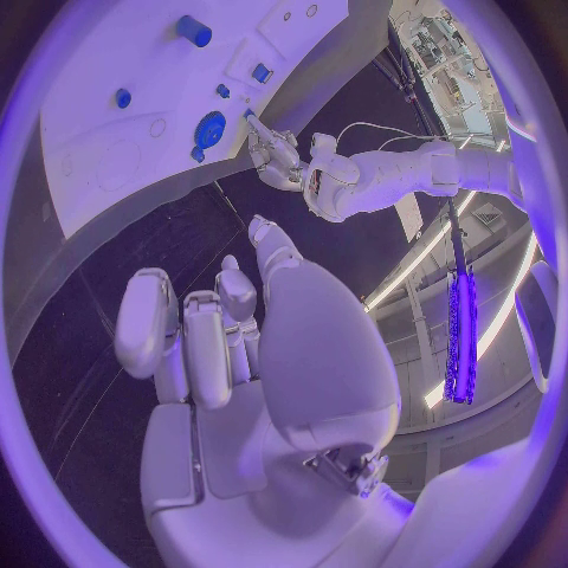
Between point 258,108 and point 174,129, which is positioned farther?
point 258,108

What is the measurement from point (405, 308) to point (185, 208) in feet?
11.607

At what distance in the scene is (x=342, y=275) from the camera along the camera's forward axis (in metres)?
1.175

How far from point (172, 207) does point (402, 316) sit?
3.610 m

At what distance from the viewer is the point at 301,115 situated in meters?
0.474

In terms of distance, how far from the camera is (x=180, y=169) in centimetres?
24.9

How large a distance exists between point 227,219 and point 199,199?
0.223 metres

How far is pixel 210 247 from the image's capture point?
0.906m

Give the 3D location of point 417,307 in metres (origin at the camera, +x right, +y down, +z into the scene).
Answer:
(2.393, 0.324, 2.156)

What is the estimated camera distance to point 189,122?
6.97 inches

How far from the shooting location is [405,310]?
252.4cm

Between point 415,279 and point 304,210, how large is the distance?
3162 millimetres

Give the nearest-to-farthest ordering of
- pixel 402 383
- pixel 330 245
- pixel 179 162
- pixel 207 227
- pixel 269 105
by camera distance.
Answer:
pixel 179 162 → pixel 269 105 → pixel 207 227 → pixel 330 245 → pixel 402 383

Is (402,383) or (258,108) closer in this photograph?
(258,108)

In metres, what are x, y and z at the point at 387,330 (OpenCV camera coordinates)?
(2.214, 0.769, 2.780)

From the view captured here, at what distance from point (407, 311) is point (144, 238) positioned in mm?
3682

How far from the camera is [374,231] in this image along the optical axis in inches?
41.84

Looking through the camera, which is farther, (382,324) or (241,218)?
(382,324)

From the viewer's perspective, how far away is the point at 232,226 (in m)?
1.052

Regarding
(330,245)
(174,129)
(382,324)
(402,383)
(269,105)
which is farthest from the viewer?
(382,324)

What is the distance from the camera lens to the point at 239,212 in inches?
43.02

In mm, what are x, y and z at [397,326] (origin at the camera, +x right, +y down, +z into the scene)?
(2334, 670, 2626)

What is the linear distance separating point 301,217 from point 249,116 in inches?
33.47
